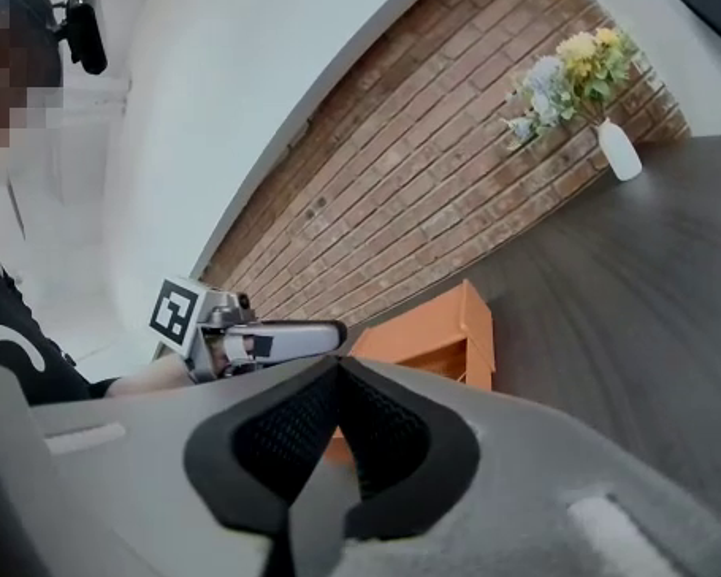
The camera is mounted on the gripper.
| lens-to-point at <335, 306> distance (mm) | 934 |
| lens-to-point at <149, 278> distance (mm) | 1471 |
| lens-to-point at <184, 140> distance (mm) | 742 |
| lens-to-point at <183, 46> distance (mm) | 536 |
| lens-to-point at <270, 243> distance (mm) | 941 |
| lens-to-point at <233, 328> distance (mm) | 196 |
